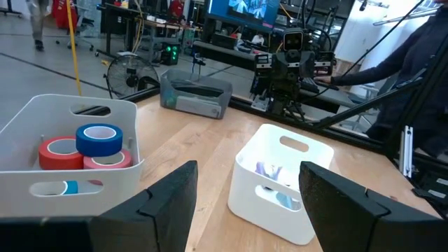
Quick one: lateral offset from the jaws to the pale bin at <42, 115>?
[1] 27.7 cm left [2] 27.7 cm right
1
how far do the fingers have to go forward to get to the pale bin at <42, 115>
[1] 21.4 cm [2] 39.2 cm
1
